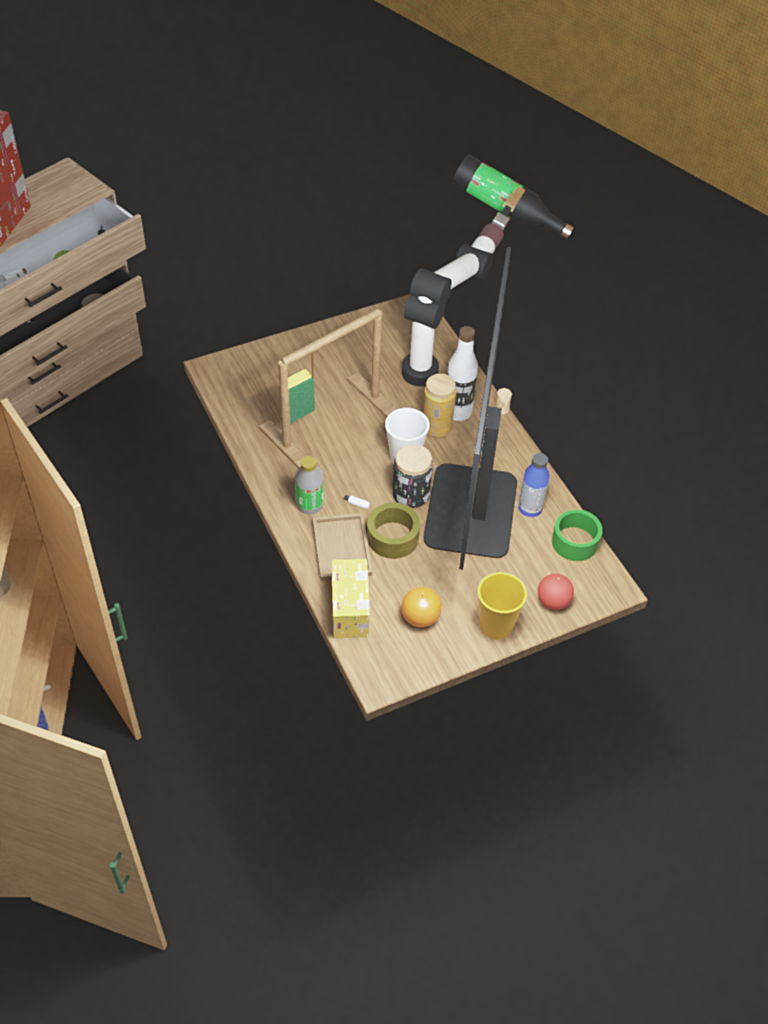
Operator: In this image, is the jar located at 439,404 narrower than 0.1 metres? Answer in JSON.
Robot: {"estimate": true}
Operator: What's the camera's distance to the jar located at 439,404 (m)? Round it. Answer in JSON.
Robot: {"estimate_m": 2.5}
